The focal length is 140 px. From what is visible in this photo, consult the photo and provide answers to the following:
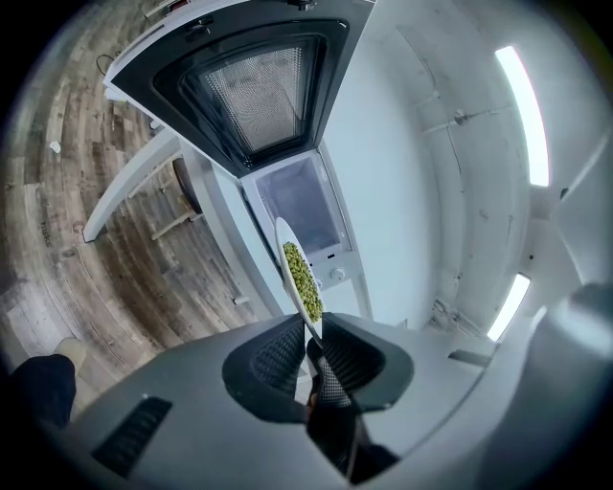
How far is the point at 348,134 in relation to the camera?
53.05 inches

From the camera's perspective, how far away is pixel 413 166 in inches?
60.36

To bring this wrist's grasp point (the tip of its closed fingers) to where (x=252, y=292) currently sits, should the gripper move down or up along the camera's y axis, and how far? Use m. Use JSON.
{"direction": "down", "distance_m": 0.065}

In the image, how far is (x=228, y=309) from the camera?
3.700 feet

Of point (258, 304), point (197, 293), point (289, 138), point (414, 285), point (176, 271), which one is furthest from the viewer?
point (414, 285)

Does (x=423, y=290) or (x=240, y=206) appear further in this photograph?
(x=423, y=290)

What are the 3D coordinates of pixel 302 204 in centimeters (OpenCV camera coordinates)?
(-1.8, -12.0, 42.3)

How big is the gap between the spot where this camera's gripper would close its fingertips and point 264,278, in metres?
0.236

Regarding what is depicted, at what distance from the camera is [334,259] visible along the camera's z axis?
461 millimetres

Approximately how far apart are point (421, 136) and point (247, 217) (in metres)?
2.514

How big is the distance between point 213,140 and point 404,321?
3.401m

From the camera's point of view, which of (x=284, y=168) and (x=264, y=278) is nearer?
(x=264, y=278)

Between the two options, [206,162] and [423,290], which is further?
[423,290]

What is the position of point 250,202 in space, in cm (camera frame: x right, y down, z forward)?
(-16.1, -11.7, 37.9)

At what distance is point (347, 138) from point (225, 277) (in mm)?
1964

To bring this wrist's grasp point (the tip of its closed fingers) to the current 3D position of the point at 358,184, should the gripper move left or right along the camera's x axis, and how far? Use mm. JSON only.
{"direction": "right", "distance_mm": 563}

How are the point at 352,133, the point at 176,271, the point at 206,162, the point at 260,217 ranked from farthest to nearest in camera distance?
the point at 352,133, the point at 176,271, the point at 260,217, the point at 206,162

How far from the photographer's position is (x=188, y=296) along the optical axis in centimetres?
75.9

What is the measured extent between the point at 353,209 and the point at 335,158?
601 mm

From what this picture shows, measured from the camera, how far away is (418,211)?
1.717 metres

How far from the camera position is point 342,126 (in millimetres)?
1316

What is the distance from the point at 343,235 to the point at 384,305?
2.231m

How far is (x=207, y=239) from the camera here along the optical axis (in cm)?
124.9

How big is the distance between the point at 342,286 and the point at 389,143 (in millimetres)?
1982

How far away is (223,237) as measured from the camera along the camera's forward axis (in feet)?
0.957

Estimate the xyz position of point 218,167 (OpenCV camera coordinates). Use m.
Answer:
(-0.188, -0.163, 0.254)

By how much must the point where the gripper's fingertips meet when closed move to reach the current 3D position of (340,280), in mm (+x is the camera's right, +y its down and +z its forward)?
(94, 63, 335)
